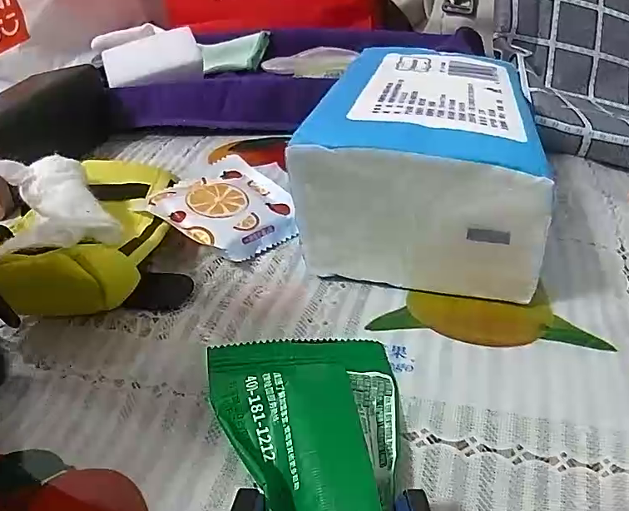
(1) How far back from point (485,178) is point (371,41) along the optical axis in centimetres? No need to be exact.
Solution: 32
(2) From where this photo was taken, how far away is point (250,176) in centimetres? No need to be exact.
Solution: 25
(3) how far is point (469,415) from point (250,176) in real life
Answer in centimetres. No need to be exact.
Solution: 16
(4) Is point (469,415) farther from the camera than point (71,311), or is it the other way around?
Solution: point (71,311)
(5) Give me the depth of point (426,374). Answer in centimetres. No need to be exact.
Solution: 15
(6) What's the camera's distance to point (281,294) in centimetres? No need to be exact.
Solution: 19
(7) Not the pixel distance, the real one: how far is point (426,374) from point (71,311) in centimetres? No need to be exact.
Solution: 13
